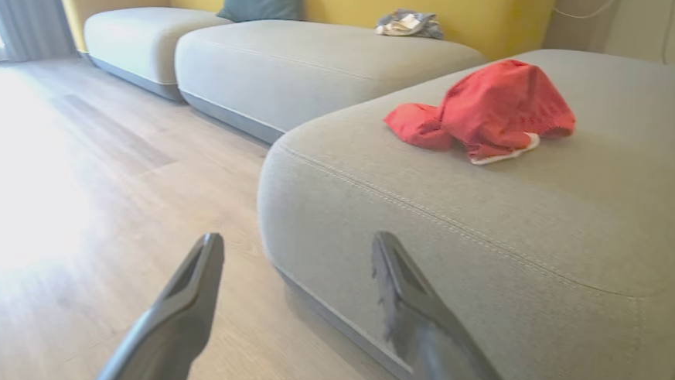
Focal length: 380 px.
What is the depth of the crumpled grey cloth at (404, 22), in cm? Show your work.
Real span: about 19.4 cm
Edges: (378, 21), (439, 25)
Span in pixels = sqrt((439 - 378)^2 + (25 - 21)^2) = 61 px
Distance = focal length * real span / span in pixels = 380 * 19.4 / 61 = 120.9 cm
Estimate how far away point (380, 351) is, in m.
0.542
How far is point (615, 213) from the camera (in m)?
0.376
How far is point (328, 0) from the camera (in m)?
1.564
